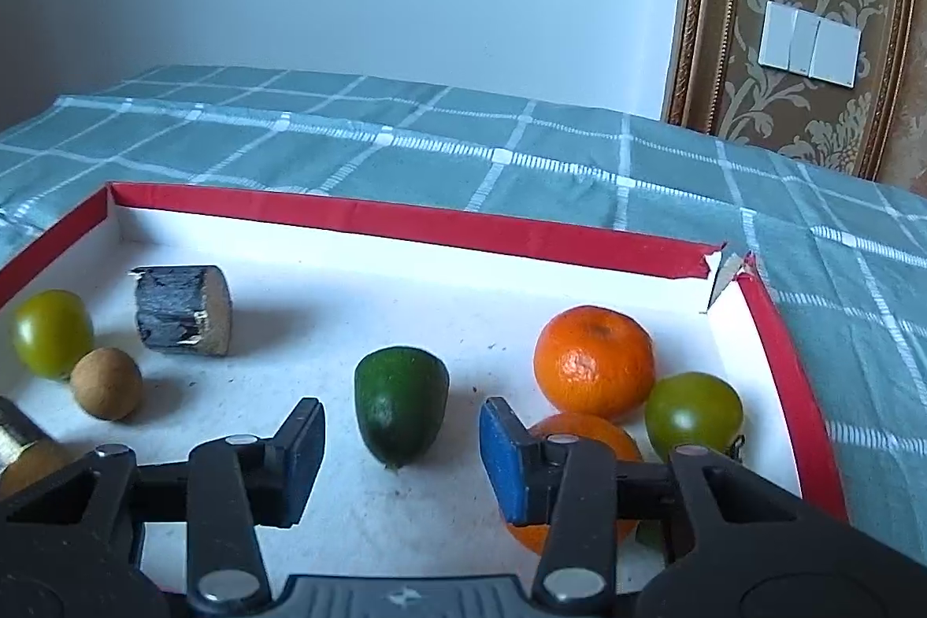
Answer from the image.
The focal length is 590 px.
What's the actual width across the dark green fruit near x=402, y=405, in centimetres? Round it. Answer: around 3 cm
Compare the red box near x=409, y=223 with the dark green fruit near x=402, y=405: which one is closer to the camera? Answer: the dark green fruit
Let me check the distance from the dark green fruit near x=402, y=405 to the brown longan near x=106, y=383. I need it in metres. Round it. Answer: around 0.10 m
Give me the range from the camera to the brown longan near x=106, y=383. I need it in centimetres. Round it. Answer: around 18 cm
